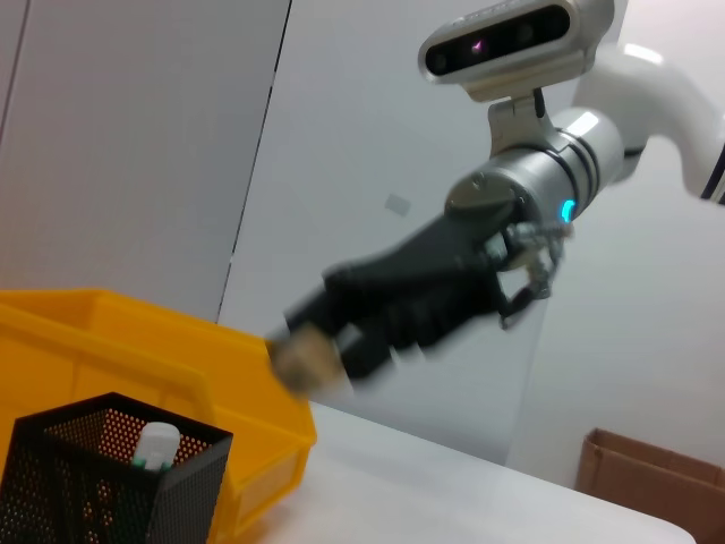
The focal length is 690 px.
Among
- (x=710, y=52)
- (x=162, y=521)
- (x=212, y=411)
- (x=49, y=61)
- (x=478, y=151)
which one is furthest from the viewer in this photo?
(x=710, y=52)

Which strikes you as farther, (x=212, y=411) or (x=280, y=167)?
(x=280, y=167)

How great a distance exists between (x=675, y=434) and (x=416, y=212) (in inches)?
81.74

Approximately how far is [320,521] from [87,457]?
279 mm

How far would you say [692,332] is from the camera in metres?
2.48

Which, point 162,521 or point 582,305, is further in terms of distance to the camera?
point 582,305

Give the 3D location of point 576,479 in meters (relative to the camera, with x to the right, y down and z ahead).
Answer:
(0.803, 0.745, 2.531)

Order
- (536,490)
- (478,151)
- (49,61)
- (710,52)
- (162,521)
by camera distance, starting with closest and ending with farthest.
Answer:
1. (162,521)
2. (49,61)
3. (536,490)
4. (478,151)
5. (710,52)

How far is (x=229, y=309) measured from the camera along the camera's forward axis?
0.91 m

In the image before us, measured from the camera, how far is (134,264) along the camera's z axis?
2.304ft

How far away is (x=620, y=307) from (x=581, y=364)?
247 mm

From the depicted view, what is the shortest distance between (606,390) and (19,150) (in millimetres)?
2374

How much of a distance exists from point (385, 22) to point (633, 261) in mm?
1898

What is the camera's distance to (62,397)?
43.1cm

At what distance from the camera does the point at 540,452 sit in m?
2.57

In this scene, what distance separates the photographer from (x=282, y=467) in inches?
18.64

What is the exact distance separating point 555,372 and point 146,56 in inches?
86.72

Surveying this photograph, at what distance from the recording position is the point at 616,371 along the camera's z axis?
252.5cm

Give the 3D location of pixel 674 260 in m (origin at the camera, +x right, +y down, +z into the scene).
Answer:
(1.130, -0.054, 2.465)

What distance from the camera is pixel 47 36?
532 mm

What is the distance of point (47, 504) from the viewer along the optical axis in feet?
0.94

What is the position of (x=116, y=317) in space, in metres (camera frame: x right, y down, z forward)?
(-0.192, 0.034, 0.560)

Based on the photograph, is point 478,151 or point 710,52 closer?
point 478,151
